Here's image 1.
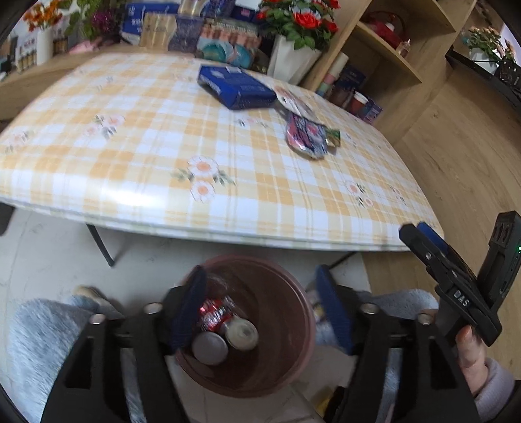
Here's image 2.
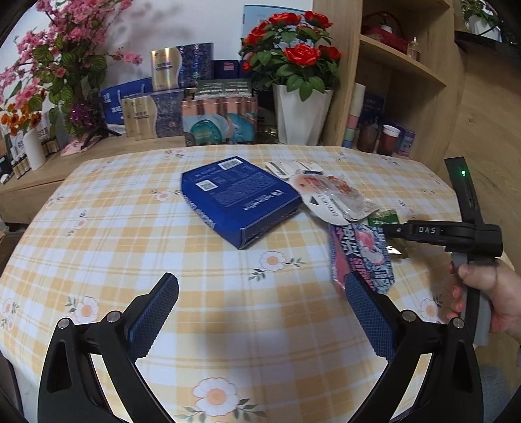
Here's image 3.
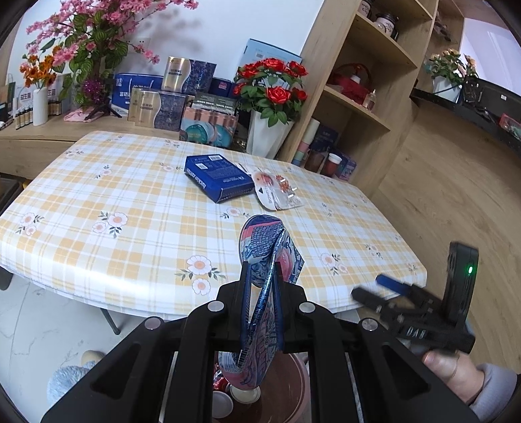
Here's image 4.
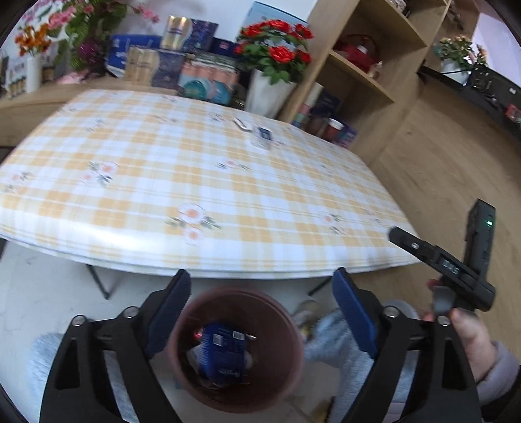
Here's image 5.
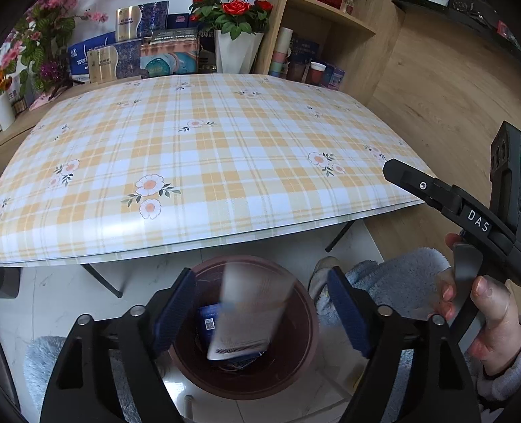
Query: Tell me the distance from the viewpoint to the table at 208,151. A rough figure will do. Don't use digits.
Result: Twenty-nine centimetres.
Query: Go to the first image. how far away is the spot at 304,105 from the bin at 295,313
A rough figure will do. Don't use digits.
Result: Forty-seven centimetres.
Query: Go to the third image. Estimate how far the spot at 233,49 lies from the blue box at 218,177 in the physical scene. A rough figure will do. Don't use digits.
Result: Seventy-nine centimetres.
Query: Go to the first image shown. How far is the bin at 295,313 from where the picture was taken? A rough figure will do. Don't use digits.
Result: Thirty-eight centimetres.
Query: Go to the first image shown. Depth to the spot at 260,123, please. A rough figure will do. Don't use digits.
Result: Thirty-six centimetres.
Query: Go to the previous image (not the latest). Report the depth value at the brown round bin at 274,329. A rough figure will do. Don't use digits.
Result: Forty-two centimetres.
